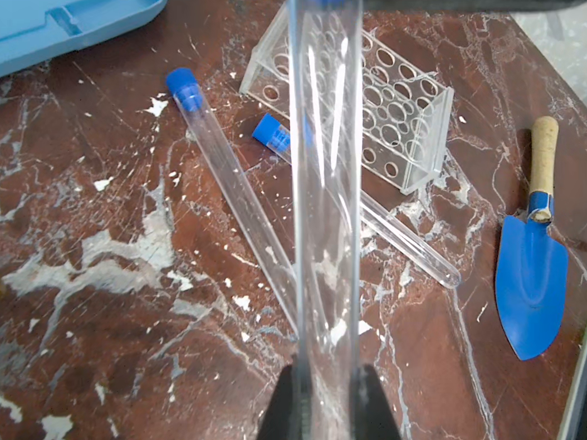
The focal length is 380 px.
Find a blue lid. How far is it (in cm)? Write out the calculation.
Location: (182, 83)
Edge pixels: (174, 70), (196, 109)
Size in the image = √((196 − 174)² + (109 − 70)²) = 45 px
Actual size ≈ 2.4 cm
Depth = focal length × actual size / size in the image = 380 × 2.4 / 45 = 20.3 cm
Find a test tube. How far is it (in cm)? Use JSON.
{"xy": [272, 134], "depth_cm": 22.2}
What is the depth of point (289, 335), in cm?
19.5
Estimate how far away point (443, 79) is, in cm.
33.9
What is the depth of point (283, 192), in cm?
22.5
